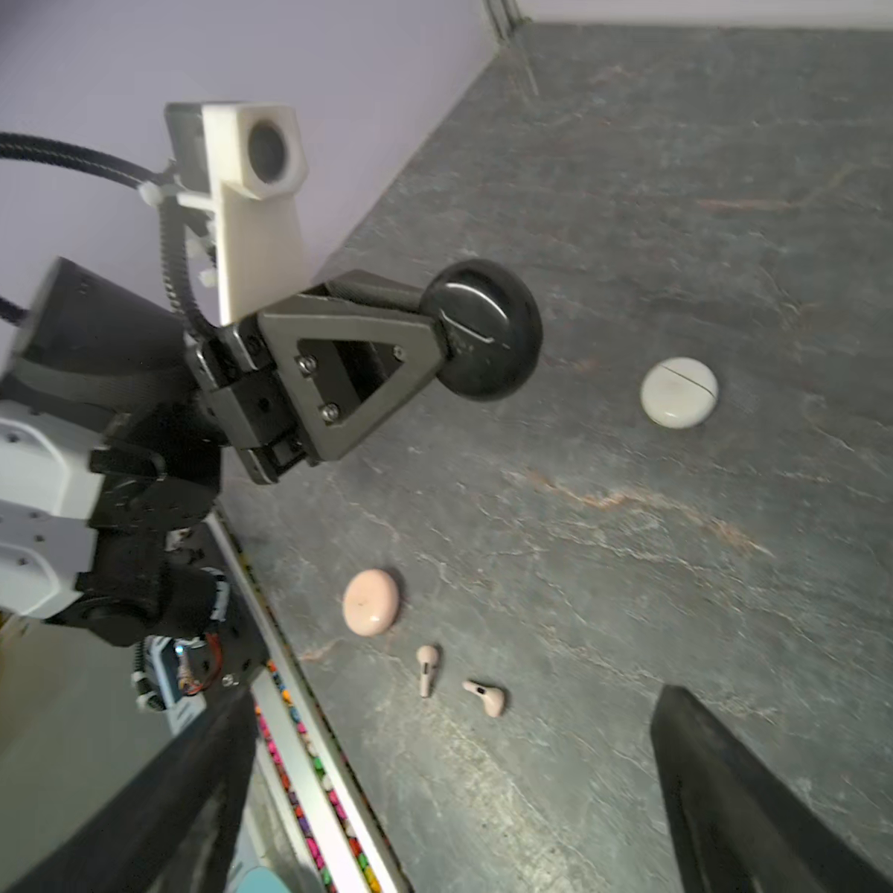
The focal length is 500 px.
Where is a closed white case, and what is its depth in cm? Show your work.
Pixel: (680, 392)
Edges: (679, 356), (679, 429)
Size in the image = 429 - 356 = 73 px
Actual size ≈ 5.1 cm
Distance = focal length · actual size / size in the image = 500 · 5.1 / 73 = 34.9 cm
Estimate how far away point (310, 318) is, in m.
0.180
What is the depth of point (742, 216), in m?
0.405
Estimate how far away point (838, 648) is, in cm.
27.2
